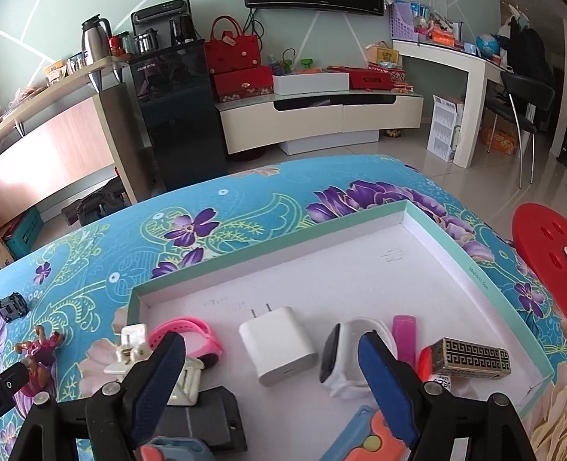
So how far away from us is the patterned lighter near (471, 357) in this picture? The camera is 0.125 meters from the patterned lighter near (471, 357).
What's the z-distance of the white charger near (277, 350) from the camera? About 0.153 meters.
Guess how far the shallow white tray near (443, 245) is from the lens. About 0.223 meters from the camera.
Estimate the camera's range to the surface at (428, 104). Maybe 1.805 meters.
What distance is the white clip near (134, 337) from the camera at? Depth: 0.126 meters.
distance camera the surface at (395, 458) The surface at (395, 458) sits about 0.096 meters away.
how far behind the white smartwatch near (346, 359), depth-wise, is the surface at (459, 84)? Depth difference is 1.666 meters.
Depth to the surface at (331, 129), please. That's 1.366 meters.
